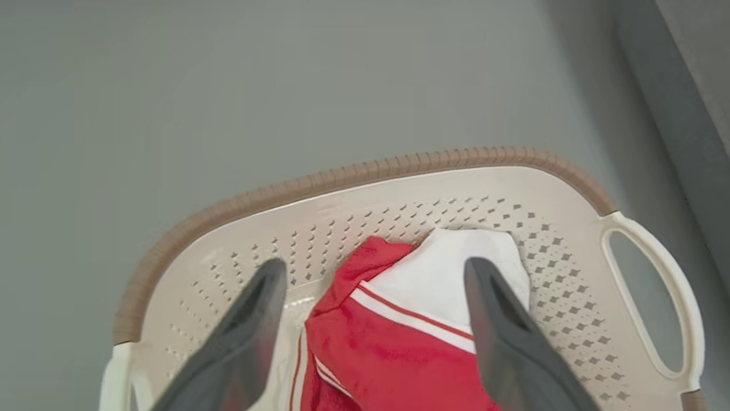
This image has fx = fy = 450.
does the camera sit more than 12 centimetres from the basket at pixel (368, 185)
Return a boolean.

True

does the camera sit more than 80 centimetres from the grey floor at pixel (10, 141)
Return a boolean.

False

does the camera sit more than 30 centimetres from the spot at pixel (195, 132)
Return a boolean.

True

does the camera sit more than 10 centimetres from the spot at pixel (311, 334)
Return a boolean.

True

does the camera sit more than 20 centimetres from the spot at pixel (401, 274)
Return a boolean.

True

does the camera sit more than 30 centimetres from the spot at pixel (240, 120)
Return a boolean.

True

